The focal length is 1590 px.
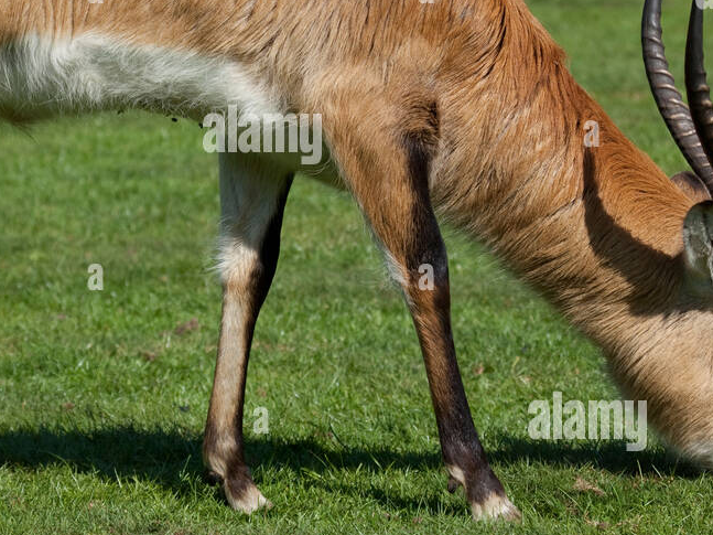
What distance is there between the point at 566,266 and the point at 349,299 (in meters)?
2.73

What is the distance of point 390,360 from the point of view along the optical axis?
7.48 meters

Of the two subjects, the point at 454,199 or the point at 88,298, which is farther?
the point at 88,298

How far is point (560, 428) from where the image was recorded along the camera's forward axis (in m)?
6.54

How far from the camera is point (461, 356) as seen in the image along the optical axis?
748cm

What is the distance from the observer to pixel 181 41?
5340 millimetres

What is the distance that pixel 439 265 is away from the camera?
542 centimetres

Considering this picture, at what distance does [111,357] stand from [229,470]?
1.87 meters

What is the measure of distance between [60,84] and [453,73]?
1362mm

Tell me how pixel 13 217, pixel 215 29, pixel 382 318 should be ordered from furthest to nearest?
pixel 13 217, pixel 382 318, pixel 215 29

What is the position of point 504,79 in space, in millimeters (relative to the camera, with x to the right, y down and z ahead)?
(519, -659, 5589)

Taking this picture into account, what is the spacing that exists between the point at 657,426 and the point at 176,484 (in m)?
1.81

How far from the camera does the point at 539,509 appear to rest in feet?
18.9

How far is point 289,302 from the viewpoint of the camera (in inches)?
326

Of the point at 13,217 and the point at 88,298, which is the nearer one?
the point at 88,298

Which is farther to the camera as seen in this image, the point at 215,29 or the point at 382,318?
the point at 382,318

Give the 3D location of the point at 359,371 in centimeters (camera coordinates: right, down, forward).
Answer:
(1, 48, 736)

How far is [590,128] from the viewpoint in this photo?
5737 mm

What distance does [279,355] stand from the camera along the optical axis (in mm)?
7530

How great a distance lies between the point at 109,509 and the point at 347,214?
4364 mm

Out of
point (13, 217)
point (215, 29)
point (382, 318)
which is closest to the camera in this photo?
point (215, 29)

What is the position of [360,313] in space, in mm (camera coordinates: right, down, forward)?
(21, 235, 8108)

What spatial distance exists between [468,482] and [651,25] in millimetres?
1683
